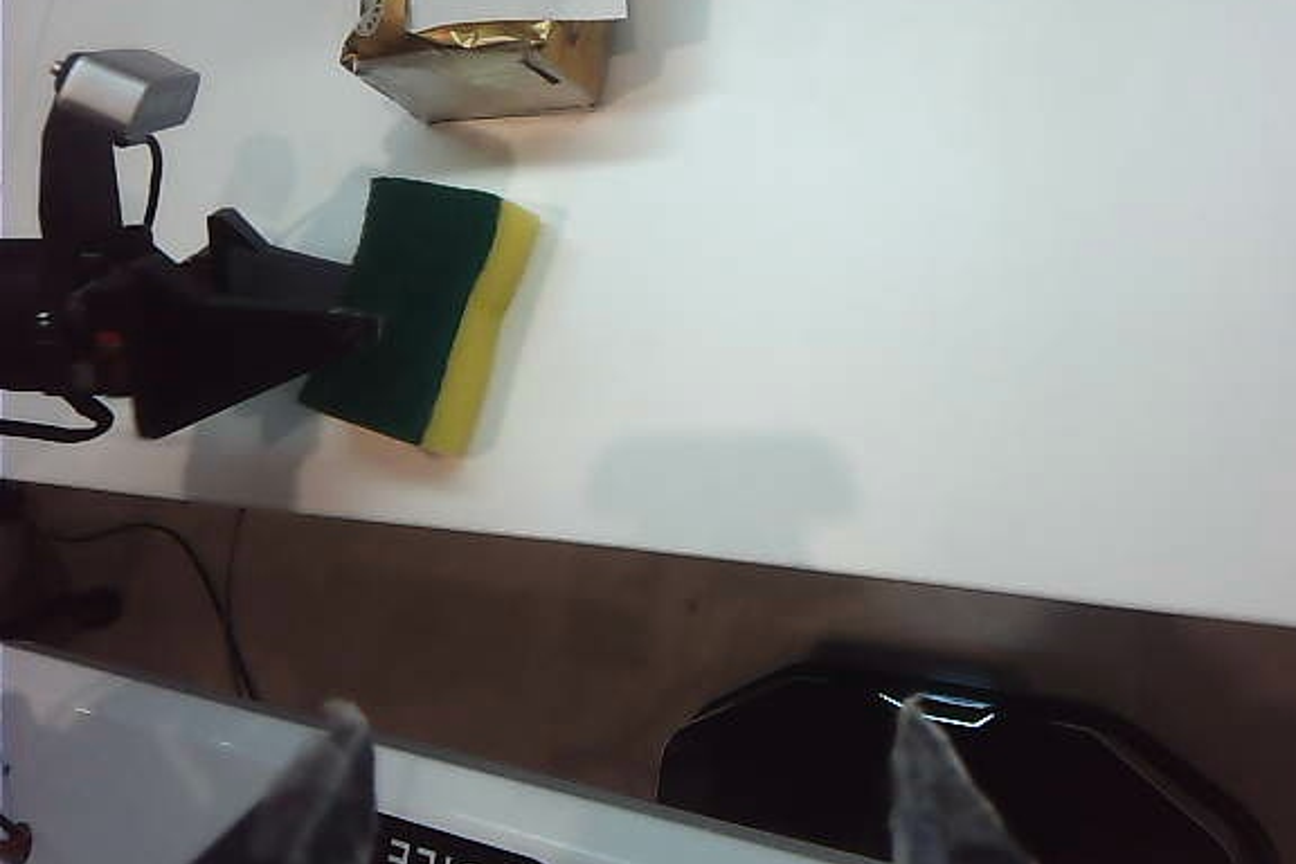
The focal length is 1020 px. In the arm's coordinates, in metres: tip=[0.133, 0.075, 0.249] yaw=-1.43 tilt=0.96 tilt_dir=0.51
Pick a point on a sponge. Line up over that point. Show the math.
Sponge: at (442, 255)
Where the gripper would land: (1234, 676)
Error right in the picture ≈ -0.226 m
Error up in the picture ≈ 0.155 m
Picture right, in the arm's axes = (cos(yaw), sin(yaw)) = (cos(-1.43), sin(-1.43)) = (0.140, -0.990)
Picture up, in the arm's axes = (-sin(yaw), cos(yaw)) = (0.990, 0.140)
Move = error right × picture right + error up × picture up = -0.226 × (0.140, -0.990) + 0.155 × (0.990, 0.140) = (0.122, 0.245) m
New position = tip + move = (0.133, 0.075) + (0.122, 0.245) = (0.255, 0.320) m
Distance to move = √(0.122² + 0.245²) = 0.274 m
Already lined up (within 0.02 m)? 0.274 ≥ 0.02, so no
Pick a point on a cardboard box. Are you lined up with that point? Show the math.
Cardboard box: at (487, 68)
Where the gripper would land: (1234, 676)
Error right in the picture ≈ -0.198 m
Error up in the picture ≈ 0.225 m
Picture right, in the arm's axes = (cos(yaw), sin(yaw)) = (cos(-1.43), sin(-1.43)) = (0.140, -0.990)
Picture up, in the arm's axes = (-sin(yaw), cos(yaw)) = (0.990, 0.140)
Move = error right × picture right + error up × picture up = -0.198 × (0.140, -0.990) + 0.225 × (0.990, 0.140) = (0.195, 0.228) m
New position = tip + move = (0.133, 0.075) + (0.195, 0.228) = (0.328, 0.303) m
Distance to move = √(0.195² + 0.228²) = 0.300 m
Lined up (within 0.02 m)? 0.300 ≥ 0.02, so no
